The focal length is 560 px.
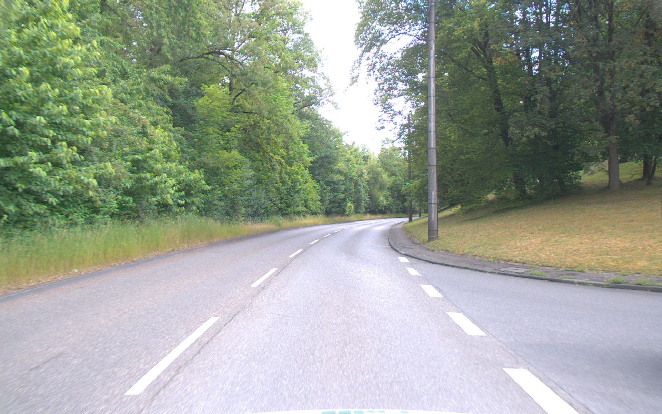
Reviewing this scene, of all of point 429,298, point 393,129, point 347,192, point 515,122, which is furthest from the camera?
point 347,192

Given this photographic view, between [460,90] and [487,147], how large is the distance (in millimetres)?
3191

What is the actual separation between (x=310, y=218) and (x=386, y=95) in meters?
24.7

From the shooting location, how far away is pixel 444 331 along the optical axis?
23.2 feet

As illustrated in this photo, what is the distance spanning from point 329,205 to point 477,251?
48.0 meters

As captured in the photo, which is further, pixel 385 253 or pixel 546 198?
pixel 546 198

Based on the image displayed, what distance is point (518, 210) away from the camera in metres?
26.8

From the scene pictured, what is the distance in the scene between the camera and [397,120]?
29.0 meters

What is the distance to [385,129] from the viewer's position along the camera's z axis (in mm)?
28454

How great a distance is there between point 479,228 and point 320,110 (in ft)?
135

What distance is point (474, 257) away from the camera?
1583cm

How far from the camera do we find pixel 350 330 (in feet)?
22.9

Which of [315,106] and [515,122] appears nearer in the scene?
[515,122]

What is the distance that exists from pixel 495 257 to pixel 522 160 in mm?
13529

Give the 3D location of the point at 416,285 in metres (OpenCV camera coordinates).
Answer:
(1.63, 1.58, 11.27)

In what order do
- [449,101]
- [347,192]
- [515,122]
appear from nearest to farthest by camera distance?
[515,122] → [449,101] → [347,192]

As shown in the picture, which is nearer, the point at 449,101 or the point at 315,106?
the point at 449,101

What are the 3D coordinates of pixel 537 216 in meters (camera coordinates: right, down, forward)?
(7.90, 0.46, 21.88)

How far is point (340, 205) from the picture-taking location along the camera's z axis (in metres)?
71.6

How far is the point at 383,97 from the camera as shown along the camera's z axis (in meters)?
26.7

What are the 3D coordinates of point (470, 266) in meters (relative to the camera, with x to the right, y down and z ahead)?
(3.44, 1.54, 14.23)

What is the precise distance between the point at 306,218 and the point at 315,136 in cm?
1604

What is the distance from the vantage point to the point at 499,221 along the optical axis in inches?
897
